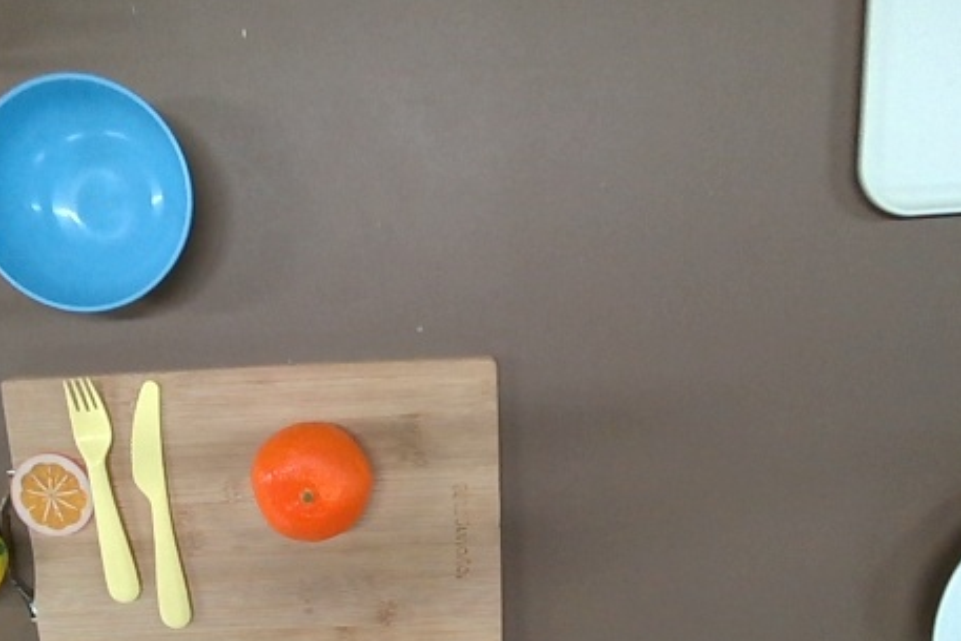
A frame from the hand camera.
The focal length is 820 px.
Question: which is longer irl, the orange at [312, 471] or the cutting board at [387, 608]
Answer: The cutting board.

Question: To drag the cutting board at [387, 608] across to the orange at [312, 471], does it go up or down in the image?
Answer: Up.

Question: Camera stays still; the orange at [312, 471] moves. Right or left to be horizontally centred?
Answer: Right.

